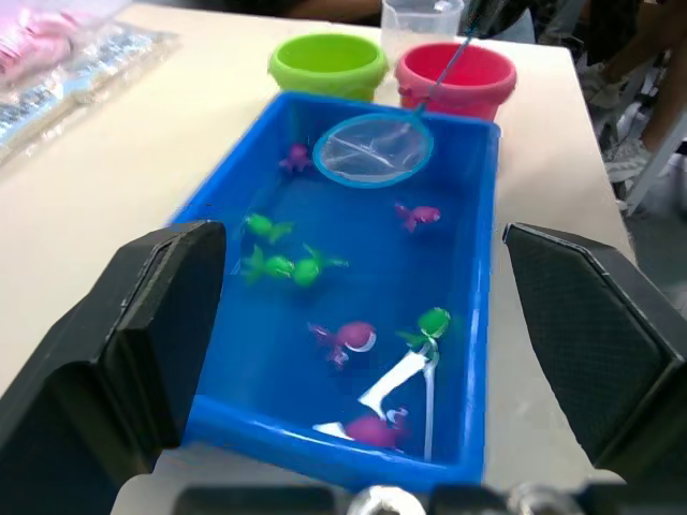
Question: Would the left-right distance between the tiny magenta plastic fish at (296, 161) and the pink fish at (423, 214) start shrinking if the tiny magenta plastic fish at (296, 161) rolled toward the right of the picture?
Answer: Yes.

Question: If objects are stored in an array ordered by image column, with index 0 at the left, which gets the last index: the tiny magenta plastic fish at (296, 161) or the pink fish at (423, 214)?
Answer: The pink fish.

